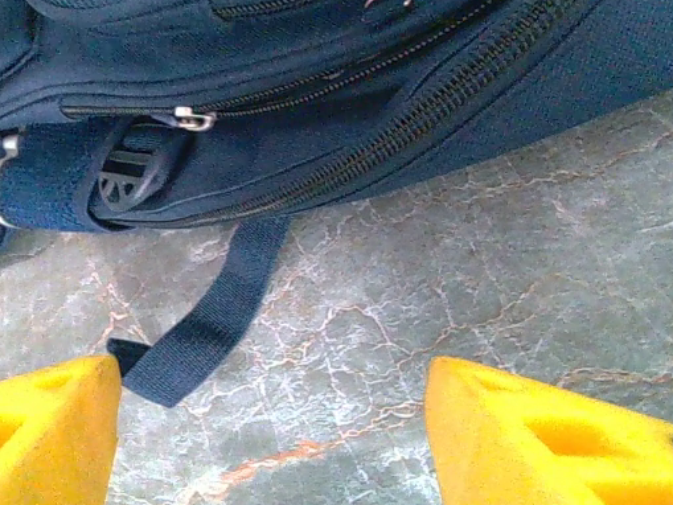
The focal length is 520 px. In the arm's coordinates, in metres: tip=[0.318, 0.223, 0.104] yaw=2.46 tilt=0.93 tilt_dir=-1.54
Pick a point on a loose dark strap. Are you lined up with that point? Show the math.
Loose dark strap: at (208, 324)
Spot straight below the gripper: (460, 343)
Gap right in the picture ≈ -0.102 m
Gap up in the picture ≈ 0.001 m
Picture right, in the arm's axes = (cos(yaw), sin(yaw)) = (cos(2.46), sin(2.46)) = (-0.777, 0.630)
Picture up, in the arm's axes = (-sin(yaw), cos(yaw)) = (-0.630, -0.777)
Move = gap right * picture right + gap up * picture up = -0.102 * (-0.777, 0.630) + 0.001 * (-0.630, -0.777) = (0.079, -0.065) m
Goal = tip + move = (0.318, 0.223) + (0.079, -0.065) = (0.397, 0.158) m
Distance to move = sqrt(0.079^2 + (-0.065)^2) = 0.102 m
Lined up (within 0.02 m)? 0.102 >= 0.02, so no
